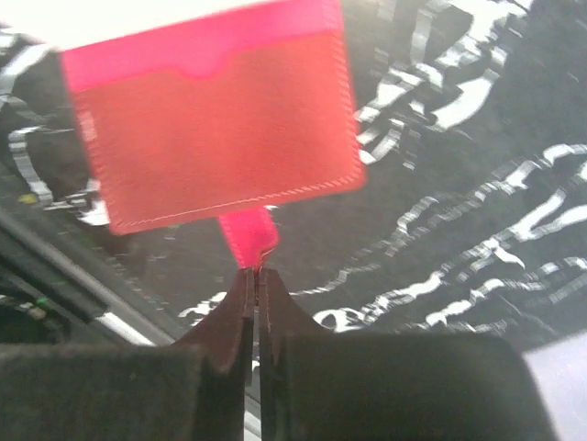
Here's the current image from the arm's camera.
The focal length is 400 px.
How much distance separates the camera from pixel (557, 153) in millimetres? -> 203
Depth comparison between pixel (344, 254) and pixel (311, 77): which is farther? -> pixel (344, 254)
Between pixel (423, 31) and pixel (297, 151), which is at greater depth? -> pixel (423, 31)
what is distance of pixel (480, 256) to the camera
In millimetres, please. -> 241
